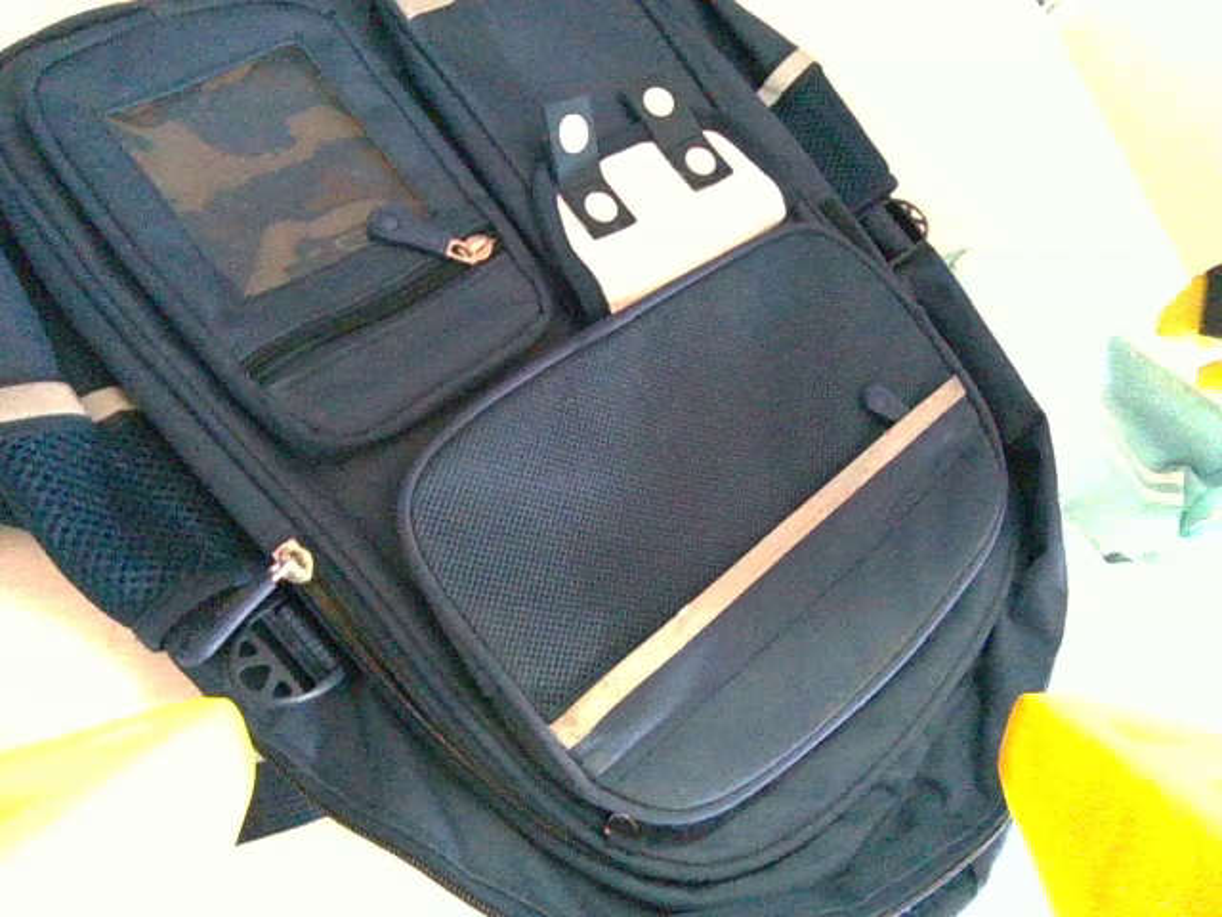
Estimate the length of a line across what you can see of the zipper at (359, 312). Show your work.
True size ≈ 10.3 cm
Opposite edges: (251, 374), (492, 238)
Size in pixels = √((492 - 251)² + (374 - 238)²) = 277 px
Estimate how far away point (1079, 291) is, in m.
0.537
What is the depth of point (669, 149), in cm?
33.4
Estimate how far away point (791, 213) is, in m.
0.352
